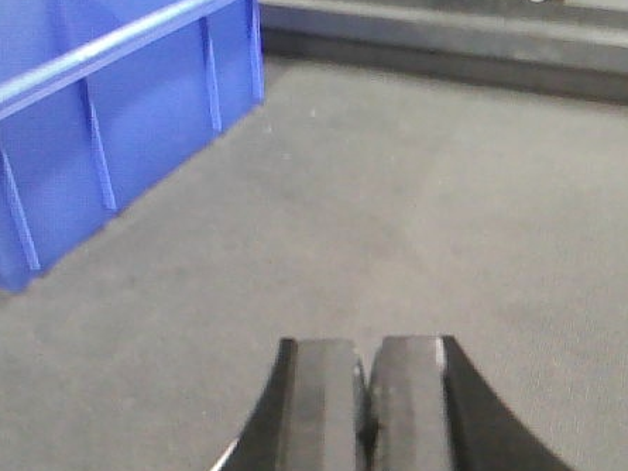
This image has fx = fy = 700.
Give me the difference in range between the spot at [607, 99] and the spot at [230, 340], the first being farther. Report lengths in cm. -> 30.9
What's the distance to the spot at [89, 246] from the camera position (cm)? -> 66.7
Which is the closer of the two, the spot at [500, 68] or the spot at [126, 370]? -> spot at [126, 370]
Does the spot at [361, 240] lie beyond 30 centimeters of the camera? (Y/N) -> Y
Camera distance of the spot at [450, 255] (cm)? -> 63.0
